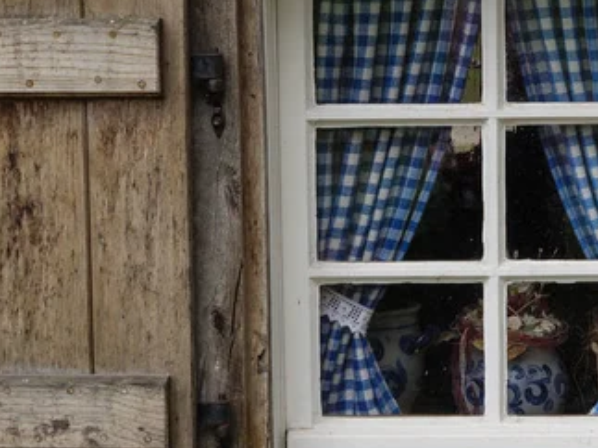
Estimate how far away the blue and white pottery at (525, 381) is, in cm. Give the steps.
Edges: (460, 381), (568, 381)
Actual size ≈ 23.9 cm
Size in the image = 568 − 460 = 108 px
Focal length ≈ 1290 px
Distance = focal length × actual size / size in the image = 1290 × 23.9 / 108 = 285.5 cm
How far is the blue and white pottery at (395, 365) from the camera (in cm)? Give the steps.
Edges: (392, 308), (402, 414)
Actual size ≈ 23.5 cm
Size in the image = √((402 − 392)² + (414 − 308)²) = 106 px
Distance = focal length × actual size / size in the image = 1290 × 23.5 / 106 = 286.0 cm
